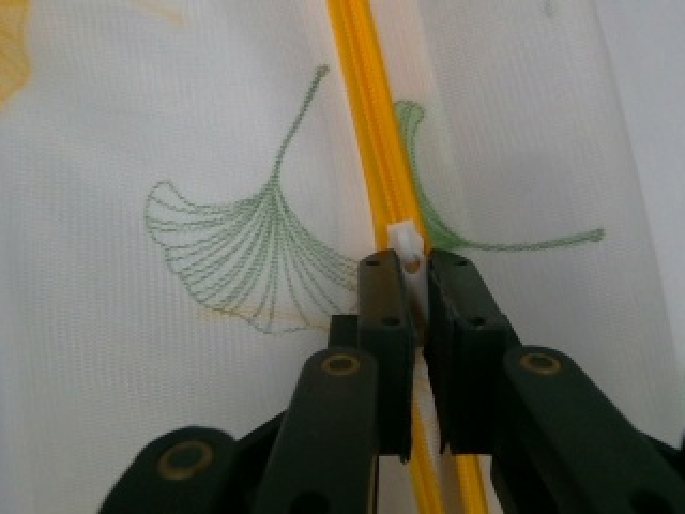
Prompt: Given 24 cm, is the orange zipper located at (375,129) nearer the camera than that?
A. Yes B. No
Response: A

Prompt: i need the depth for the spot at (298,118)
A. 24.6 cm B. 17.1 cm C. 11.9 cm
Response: C

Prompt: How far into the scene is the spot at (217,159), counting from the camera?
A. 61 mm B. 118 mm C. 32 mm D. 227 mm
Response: B

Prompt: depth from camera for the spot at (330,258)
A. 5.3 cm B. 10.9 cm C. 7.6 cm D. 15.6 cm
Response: B

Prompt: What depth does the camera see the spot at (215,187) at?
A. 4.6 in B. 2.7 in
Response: A

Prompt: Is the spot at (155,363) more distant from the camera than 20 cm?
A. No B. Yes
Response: A

